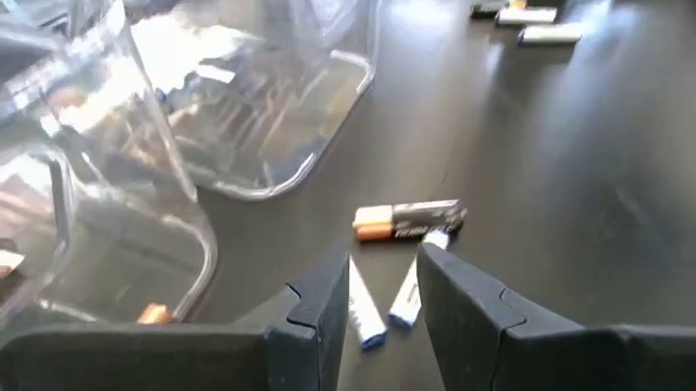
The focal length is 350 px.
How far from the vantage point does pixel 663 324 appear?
0.136 metres

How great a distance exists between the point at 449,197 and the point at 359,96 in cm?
9.6

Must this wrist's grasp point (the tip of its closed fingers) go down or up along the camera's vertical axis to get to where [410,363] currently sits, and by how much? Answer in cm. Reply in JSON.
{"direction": "down", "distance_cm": 4.3}

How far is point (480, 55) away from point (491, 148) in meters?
0.099

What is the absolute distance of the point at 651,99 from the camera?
22.1 cm

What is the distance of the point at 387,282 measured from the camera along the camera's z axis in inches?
6.01

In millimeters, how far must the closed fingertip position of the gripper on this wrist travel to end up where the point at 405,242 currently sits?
57

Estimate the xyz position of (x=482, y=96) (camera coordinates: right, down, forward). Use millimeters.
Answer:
(86, -68, 231)

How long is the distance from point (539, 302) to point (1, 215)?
10.36 inches

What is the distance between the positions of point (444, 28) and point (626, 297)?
235 mm

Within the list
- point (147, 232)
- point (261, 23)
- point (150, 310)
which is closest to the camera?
point (150, 310)

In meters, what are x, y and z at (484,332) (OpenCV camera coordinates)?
(0.024, 0.024, 0.064)

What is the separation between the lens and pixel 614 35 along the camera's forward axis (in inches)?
10.72

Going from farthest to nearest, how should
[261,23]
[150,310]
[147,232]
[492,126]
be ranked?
1. [261,23]
2. [492,126]
3. [147,232]
4. [150,310]

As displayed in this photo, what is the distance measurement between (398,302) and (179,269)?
0.099m

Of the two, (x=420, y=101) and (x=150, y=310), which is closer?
(x=150, y=310)

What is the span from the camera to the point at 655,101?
0.219m

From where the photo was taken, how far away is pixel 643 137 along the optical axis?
200 millimetres

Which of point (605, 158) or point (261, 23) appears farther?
point (261, 23)

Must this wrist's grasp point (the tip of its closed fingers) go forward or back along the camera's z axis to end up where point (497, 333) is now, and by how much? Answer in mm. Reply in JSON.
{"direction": "back", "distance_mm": 50}

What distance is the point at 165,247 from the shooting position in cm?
16.7

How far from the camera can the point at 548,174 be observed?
0.186 metres

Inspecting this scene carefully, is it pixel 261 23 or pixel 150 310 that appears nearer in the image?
pixel 150 310

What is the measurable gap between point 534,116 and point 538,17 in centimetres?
12.1

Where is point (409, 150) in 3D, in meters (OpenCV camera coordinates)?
(0.033, -0.028, 0.202)

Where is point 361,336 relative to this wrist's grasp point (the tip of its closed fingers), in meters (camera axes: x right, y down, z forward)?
(-0.006, 0.034, 0.025)

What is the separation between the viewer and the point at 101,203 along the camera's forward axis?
18.4cm
